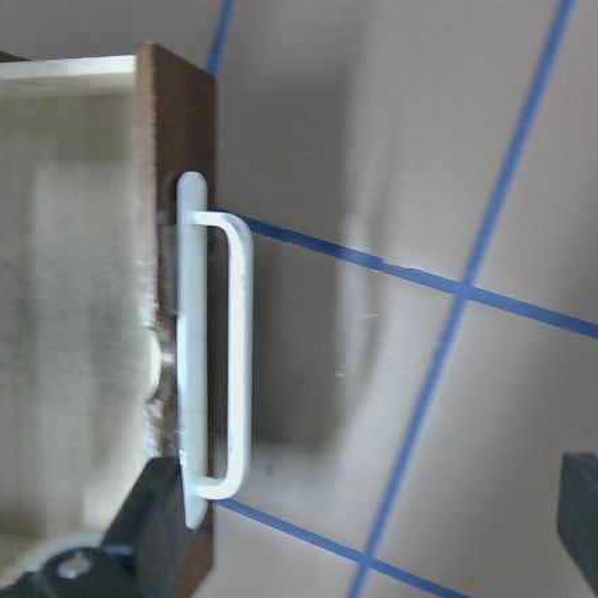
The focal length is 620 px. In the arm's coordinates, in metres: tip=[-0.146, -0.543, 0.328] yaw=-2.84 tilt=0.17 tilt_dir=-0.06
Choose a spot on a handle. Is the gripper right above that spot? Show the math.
Handle: pixel (202, 487)
Going straight down, the gripper lands at: (417, 308)
Offset right in the image ≈ -0.118 m
Offset up in the image ≈ -0.088 m
Image right, in the arm's axes = (cos(yaw), sin(yaw)) = (cos(-2.84), sin(-2.84)) = (-0.955, -0.297)
Image up, in the arm's axes = (-sin(yaw), cos(yaw)) = (0.297, -0.955)
Move = offset right * image right + offset up * image up = -0.118 * (-0.955, -0.297) + (-0.088) * (0.297, -0.955) = (0.087, 0.119) m
New position = tip + move = (-0.146, -0.543) + (0.087, 0.119) = (-0.059, -0.424) m
Length of the move = sqrt(0.087^2 + 0.119^2) = 0.147 m
Lined up (within 0.02 m)? 0.147 >= 0.02, so no
